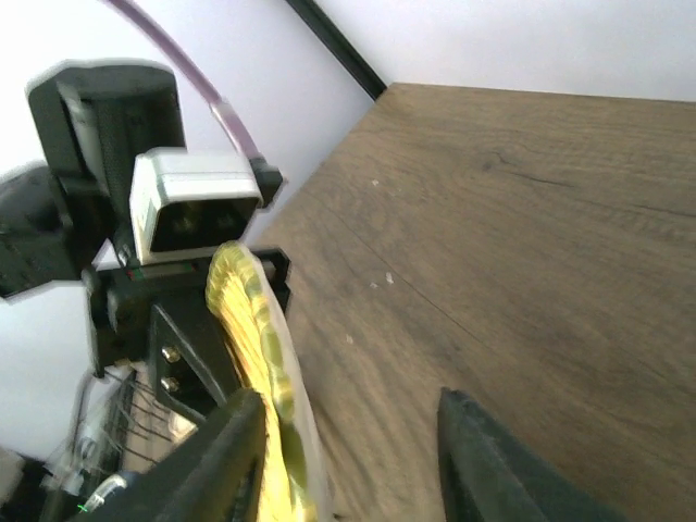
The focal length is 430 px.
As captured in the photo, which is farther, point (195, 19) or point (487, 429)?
point (195, 19)

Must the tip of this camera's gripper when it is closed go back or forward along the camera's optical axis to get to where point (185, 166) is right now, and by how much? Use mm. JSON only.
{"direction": "forward", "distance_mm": 69}

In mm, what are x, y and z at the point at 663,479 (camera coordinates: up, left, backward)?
(-98, -143, -189)

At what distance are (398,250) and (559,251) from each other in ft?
0.554

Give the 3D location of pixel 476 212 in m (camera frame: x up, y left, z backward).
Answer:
(0.044, -0.119, -0.383)

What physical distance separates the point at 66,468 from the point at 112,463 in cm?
7.1

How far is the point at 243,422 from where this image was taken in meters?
0.080

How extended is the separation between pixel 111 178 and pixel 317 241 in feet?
1.181

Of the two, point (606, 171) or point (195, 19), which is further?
point (195, 19)

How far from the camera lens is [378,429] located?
32.0 centimetres

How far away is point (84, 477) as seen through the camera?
606 mm

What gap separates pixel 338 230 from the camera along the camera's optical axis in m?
0.555

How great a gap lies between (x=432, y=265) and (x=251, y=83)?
0.512m

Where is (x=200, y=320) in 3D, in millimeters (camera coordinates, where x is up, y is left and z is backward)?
(-26, 64, -187)

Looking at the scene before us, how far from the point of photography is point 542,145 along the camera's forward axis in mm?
373

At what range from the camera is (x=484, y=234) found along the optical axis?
0.361 meters

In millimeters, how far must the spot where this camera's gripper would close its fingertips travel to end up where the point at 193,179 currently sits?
111

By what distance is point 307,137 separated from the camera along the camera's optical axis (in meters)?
0.783

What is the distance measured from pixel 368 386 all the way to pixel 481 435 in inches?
11.52

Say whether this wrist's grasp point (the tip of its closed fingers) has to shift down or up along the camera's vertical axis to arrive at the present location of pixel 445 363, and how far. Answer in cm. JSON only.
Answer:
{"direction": "down", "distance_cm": 4.1}

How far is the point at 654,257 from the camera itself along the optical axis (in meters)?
0.248

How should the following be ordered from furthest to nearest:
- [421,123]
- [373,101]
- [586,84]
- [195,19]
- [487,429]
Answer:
[373,101]
[195,19]
[421,123]
[586,84]
[487,429]

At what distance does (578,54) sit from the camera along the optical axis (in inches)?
13.44

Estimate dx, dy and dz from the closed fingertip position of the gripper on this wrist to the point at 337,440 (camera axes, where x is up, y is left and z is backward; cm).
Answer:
(-11.1, 0.8, -24.7)

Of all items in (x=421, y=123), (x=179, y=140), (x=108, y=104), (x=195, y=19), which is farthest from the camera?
(x=195, y=19)

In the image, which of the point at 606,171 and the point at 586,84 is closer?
the point at 606,171

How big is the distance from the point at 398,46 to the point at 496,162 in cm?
28.2
